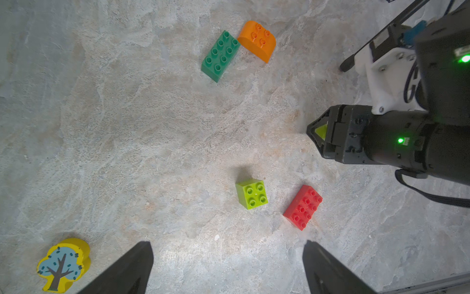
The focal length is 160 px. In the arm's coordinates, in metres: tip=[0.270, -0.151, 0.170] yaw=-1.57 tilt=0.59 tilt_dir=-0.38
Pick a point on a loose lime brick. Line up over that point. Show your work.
Loose lime brick: pixel (252, 193)
Spot straight below the gripper: (203, 198)
Error right in the picture ~ 0.061 m
Error up in the picture ~ 0.010 m
Picture right, in the arm's axes = (cos(yaw), sin(yaw)) = (cos(-1.57), sin(-1.57)) = (0.001, -1.000)
Picture up, in the arm's axes = (-sin(yaw), cos(yaw)) = (1.000, 0.001)
Move = error right * picture right + error up * picture up = 0.061 * (0.001, -1.000) + 0.010 * (1.000, 0.001) = (0.010, -0.061) m
New position = tip + move = (0.270, -0.151) + (0.010, -0.061) = (0.280, -0.212) m
Distance to move = sqrt(0.010**2 + (-0.061)**2) = 0.062 m
Lined up to begin with (within 0.02 m)? 0.062 >= 0.02, so no
